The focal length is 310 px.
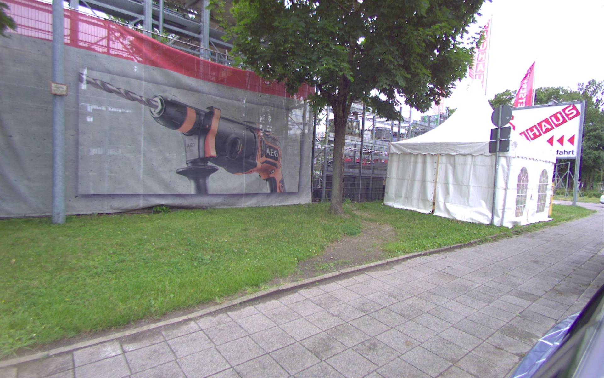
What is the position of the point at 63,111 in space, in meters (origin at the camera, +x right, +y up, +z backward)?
(-4.59, 1.38, -6.11)

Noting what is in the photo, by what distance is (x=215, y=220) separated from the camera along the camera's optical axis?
6.72 metres

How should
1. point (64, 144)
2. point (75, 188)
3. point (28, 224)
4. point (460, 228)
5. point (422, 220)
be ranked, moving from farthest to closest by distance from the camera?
point (422, 220) > point (460, 228) > point (75, 188) > point (64, 144) > point (28, 224)

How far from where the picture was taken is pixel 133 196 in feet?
23.6

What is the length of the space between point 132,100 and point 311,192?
5870 mm

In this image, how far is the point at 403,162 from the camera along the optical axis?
37.1ft

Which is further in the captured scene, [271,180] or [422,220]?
[271,180]

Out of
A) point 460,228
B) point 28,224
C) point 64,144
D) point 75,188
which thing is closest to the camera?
point 28,224

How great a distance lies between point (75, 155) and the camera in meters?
6.53

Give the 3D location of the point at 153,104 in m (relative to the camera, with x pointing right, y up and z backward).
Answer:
(-3.41, 1.83, -7.39)

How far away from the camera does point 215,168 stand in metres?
8.51

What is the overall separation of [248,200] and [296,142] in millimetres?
2446

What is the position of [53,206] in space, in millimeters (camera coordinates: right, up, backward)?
(-4598, -389, -5885)

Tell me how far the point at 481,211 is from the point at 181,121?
28.4ft

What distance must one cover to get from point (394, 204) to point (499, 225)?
3510mm

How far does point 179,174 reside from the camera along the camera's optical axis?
7815 millimetres

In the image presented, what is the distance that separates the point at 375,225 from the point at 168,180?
5.23 m

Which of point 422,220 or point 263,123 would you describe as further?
point 263,123

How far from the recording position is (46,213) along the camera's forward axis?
6.27 meters

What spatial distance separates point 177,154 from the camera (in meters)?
7.80

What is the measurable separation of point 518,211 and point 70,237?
12.7 meters

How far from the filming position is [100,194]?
6.85 meters

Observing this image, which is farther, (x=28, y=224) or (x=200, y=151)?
(x=200, y=151)
